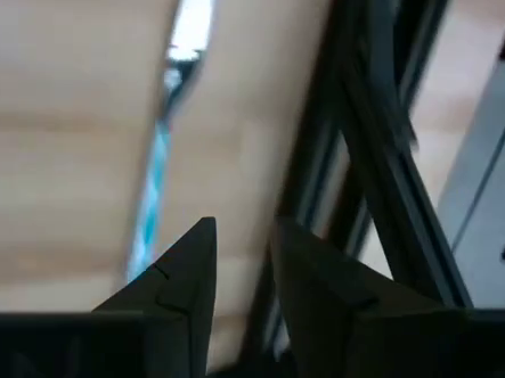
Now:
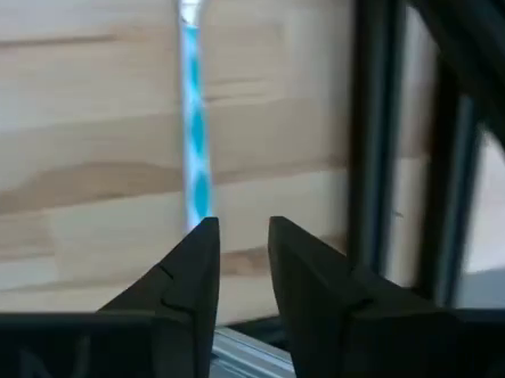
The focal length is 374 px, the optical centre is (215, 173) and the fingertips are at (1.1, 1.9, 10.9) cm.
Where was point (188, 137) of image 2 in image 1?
[137, 226]
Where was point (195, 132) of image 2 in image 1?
[144, 222]
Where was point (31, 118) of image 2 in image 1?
out of view
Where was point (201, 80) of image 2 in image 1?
[163, 178]
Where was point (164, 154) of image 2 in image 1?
[110, 240]
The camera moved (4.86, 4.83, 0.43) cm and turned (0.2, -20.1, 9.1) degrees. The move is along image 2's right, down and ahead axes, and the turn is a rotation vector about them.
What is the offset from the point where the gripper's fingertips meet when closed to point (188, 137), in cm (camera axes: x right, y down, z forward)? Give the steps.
Match in image 1: (137, 226)
Lens distortion: small
Corrected for the turn = (137, 226) rotated by (-0.2, 20.1, -9.1) degrees = (279, 228)
Parallax in x = 279 - 188 = 91 px
Pixels from centre = 279 - 215 = 64 px
Depth = (focal length * move right - pixels from centre * move ahead) / parallax = (374 * 4.86 - 64 * 0.43) / 91 = (1817.64 - 27.52) / 91 = 1790.12 / 91 = 19.7 cm
Right of the camera = (x - centre x) * depth / focal length = (188 - 215) * 19.7 / 374 = -1.4 cm
Down from the camera = (y - centre y) * depth / focal length = (137 - 173) * 19.7 / 374 = -1.9 cm
From the fingertips = (right, down, depth) - fingertips = (-1.4, -1.9, 19.7) - (1.1, 1.9, 10.9) = (-2.5, -3.8, 8.8) cm
Would the fingertips close on that exact spot? no
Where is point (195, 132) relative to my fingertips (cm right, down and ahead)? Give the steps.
Match in image 1: (144, 222)
Lens distortion: small
Corrected for the turn = (144, 222) rotated by (-0.2, 20.1, -9.1) degrees = (285, 223)
Parallax in y = 223 - 132 = 91 px
Pixels from centre = 223 - 173 = 50 px
Depth = (focal length * move down - pixels from centre * move ahead) / parallax = (374 * 4.83 - 50 * 0.43) / 91 = (1806.42 - 21.5) / 91 = 1784.92 / 91 = 19.6 cm
Right of the camera = (x - centre x) * depth / focal length = (195 - 215) * 19.6 / 374 = -1.0 cm
Down from the camera = (y - centre y) * depth / focal length = (132 - 173) * 19.6 / 374 = -2.1 cm
From the fingertips = (right, down, depth) - fingertips = (-1.0, -2.1, 19.6) - (1.1, 1.9, 10.9) = (-2.1, -4.0, 8.7) cm
Would the fingertips close on that exact spot? no
